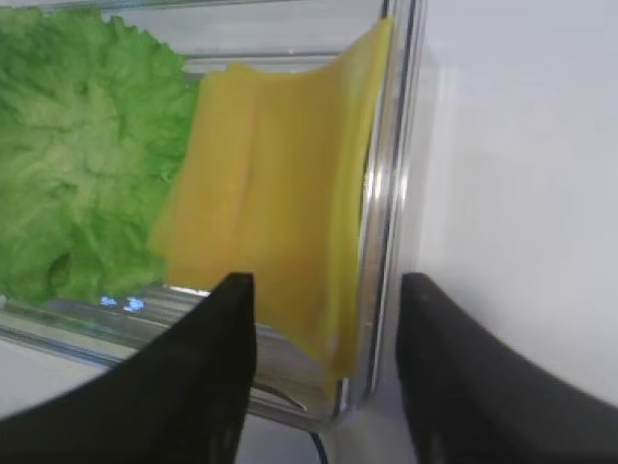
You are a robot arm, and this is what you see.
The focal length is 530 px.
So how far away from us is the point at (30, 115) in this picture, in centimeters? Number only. 22.4
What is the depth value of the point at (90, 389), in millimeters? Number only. 72
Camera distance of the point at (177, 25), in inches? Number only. 9.2
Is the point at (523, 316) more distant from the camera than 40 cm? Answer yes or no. No.
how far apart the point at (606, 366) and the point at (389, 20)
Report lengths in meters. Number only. 0.130
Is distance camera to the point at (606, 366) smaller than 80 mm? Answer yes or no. No.
